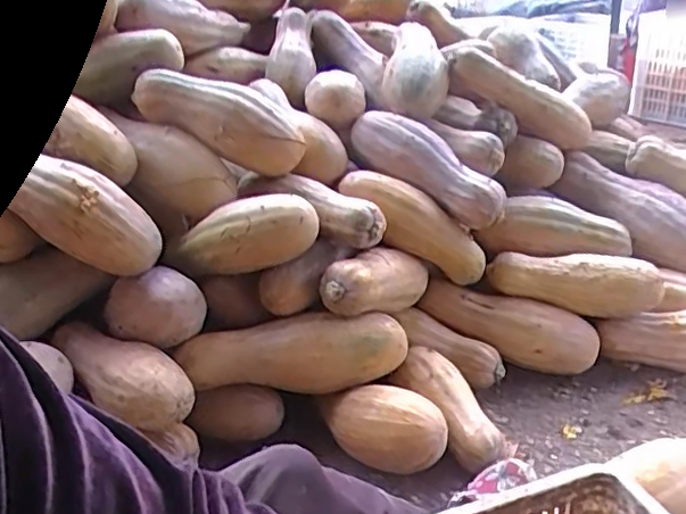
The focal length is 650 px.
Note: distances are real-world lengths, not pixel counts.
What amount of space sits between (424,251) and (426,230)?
61 millimetres

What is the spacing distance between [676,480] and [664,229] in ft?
2.132

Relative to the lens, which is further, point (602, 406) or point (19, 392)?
point (602, 406)

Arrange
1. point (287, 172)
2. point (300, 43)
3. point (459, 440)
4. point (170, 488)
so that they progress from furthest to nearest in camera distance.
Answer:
point (300, 43)
point (287, 172)
point (459, 440)
point (170, 488)

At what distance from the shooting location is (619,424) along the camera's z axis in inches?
46.09

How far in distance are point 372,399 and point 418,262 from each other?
296mm

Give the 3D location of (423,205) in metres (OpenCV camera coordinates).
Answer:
(0.145, -0.093, 1.174)

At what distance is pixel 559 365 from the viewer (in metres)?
1.222

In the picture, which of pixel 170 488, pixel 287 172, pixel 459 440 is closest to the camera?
pixel 170 488

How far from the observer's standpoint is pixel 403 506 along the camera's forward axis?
0.782m

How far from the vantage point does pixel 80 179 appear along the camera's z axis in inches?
38.81

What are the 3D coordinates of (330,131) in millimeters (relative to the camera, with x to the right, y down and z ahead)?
(-23, -236, 1222)

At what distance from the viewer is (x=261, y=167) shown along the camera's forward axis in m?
1.149

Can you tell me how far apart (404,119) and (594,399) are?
63.4 centimetres

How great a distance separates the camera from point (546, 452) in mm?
1117

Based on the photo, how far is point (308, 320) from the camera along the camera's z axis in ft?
3.583

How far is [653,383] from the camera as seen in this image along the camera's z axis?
1253 mm

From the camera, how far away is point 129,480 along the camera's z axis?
0.288 metres

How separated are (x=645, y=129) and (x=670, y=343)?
0.777m

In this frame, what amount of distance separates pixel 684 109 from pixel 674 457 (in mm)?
1096

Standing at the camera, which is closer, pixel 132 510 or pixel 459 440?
pixel 132 510

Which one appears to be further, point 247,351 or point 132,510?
point 247,351

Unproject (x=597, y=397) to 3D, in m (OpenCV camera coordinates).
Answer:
(0.482, 0.266, 1.235)
